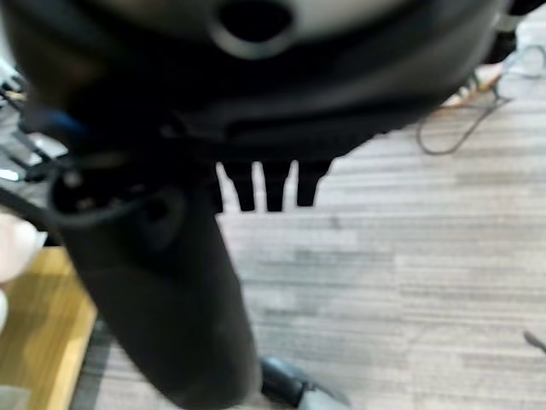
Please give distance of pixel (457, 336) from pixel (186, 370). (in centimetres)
The distance is about 56.3 centimetres.

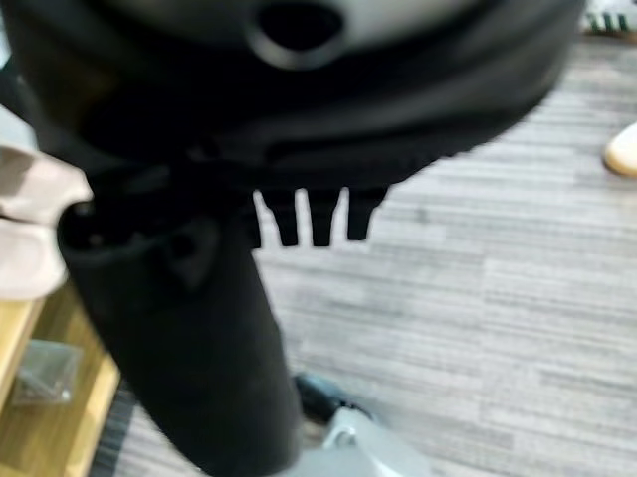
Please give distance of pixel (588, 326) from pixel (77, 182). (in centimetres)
The distance is about 81.5 centimetres.

